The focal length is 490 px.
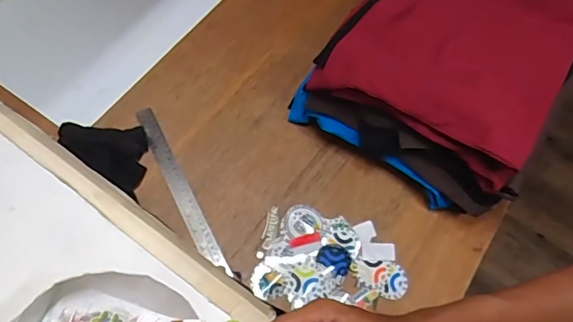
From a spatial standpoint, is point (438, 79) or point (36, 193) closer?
point (36, 193)

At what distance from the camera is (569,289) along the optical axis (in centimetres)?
40.3

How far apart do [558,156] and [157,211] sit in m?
1.575

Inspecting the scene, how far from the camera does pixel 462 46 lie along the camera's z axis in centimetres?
78.8

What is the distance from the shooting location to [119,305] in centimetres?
51.1

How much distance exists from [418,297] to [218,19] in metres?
0.573

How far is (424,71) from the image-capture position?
0.733 meters

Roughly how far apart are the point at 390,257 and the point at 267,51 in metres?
0.404

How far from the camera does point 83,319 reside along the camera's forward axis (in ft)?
1.640

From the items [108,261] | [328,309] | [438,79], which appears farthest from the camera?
[438,79]

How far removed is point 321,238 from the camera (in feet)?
2.417

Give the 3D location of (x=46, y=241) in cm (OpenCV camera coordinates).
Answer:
(-26.1, 8.7, 53.8)

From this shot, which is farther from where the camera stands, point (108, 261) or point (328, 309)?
point (108, 261)

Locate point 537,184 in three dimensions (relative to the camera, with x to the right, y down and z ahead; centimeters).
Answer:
(87.9, 8.2, 173.4)

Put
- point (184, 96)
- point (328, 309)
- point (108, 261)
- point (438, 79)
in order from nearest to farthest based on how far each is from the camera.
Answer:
point (328, 309) → point (108, 261) → point (438, 79) → point (184, 96)

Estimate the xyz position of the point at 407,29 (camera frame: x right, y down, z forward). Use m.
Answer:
(0.187, -0.204, 0.770)

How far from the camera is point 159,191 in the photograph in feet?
2.451

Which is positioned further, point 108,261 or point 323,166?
point 323,166

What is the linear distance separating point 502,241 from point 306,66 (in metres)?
1.131

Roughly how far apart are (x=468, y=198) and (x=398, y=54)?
23.7cm

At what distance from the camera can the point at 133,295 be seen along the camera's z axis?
0.517 meters

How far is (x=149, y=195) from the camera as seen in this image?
739mm

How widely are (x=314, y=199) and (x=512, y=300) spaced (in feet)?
1.337
